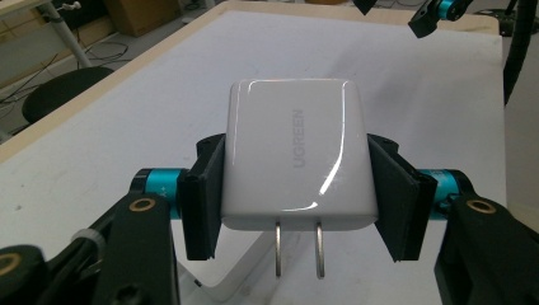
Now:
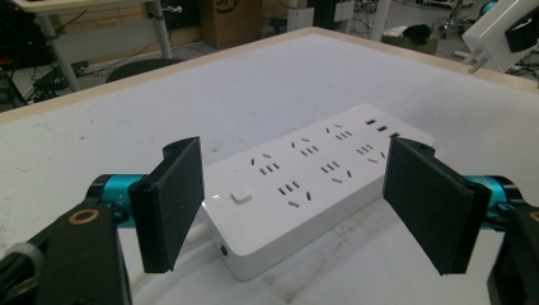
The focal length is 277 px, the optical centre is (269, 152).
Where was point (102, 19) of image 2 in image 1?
out of view
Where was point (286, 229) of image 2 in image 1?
[247, 246]
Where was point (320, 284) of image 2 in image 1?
[290, 279]
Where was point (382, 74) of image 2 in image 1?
[304, 43]
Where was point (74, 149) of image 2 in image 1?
[15, 223]
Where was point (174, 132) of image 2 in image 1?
[117, 170]
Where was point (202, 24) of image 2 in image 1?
[111, 14]
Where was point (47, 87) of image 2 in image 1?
out of view
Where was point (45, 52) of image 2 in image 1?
out of view
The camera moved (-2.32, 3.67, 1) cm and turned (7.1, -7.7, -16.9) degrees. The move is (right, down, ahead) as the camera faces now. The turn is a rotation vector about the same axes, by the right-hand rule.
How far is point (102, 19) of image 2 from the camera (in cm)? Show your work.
In image 1: out of view, so can't triangulate
Estimated depth ≈ 193.4 cm
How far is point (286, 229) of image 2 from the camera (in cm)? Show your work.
In image 1: (247, 246)
Lens distortion: small
Corrected for the turn = (247, 246) rotated by (-7.1, 7.7, 16.9) degrees = (251, 279)
Disparity in y = 279 - 229 = 50 px
Pixels from centre = 279 - 152 = 127 px
Depth = (focal length × move down - pixels from centre × move ahead) / disparity = (277 × 3.67 - 127 × 1) / 50 = (1016.59 - 127) / 50 = 889.59 / 50 = 17.8 cm
